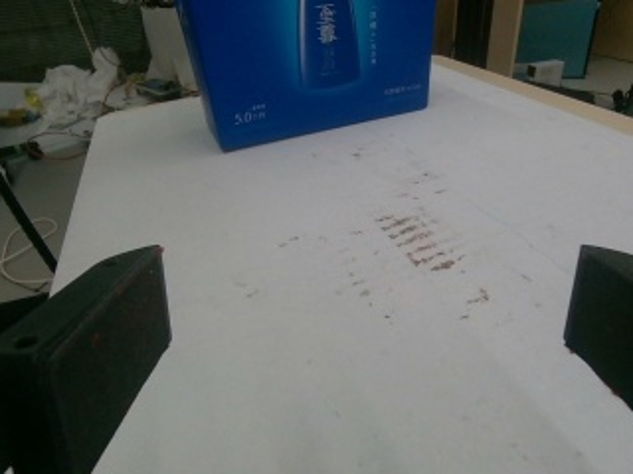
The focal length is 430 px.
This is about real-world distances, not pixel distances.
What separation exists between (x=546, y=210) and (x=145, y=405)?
29.8 centimetres

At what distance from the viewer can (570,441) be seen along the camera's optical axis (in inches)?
6.99

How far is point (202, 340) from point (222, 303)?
0.031 meters

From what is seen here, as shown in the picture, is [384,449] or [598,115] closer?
[384,449]

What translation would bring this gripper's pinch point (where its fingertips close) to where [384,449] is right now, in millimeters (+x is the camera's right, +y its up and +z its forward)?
(18, -86, 74)

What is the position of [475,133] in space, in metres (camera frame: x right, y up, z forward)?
(0.169, 0.110, 0.450)

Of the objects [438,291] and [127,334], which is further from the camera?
[438,291]

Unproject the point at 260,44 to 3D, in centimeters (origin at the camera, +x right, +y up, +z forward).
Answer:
(-5.6, 19.2, 42.9)

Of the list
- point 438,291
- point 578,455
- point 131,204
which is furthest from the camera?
point 131,204

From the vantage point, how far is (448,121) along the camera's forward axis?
1.595ft

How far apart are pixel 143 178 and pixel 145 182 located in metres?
0.013

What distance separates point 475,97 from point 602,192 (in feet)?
0.843

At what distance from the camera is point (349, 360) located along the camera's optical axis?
22.8 centimetres

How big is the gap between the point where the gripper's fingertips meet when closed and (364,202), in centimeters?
25.0

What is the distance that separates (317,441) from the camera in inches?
7.62

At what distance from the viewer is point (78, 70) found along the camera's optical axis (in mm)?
2597

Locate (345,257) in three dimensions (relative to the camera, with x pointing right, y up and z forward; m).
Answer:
(0.020, -0.014, 0.300)

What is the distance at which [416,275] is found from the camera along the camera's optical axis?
0.903ft

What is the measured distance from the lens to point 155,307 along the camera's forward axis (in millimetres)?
85

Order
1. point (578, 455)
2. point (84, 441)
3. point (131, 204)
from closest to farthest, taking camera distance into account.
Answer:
point (84, 441) → point (578, 455) → point (131, 204)

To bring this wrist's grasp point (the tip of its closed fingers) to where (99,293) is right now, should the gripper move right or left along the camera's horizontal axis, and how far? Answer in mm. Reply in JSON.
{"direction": "left", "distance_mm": 47}

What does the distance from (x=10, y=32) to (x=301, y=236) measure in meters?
3.305

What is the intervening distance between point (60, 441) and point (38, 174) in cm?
291.9

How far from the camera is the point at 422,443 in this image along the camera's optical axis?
0.186 m

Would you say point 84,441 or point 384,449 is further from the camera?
point 384,449

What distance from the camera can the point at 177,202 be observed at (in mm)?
402

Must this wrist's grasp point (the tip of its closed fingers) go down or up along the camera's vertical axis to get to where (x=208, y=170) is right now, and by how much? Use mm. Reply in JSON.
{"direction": "up", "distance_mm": 75}
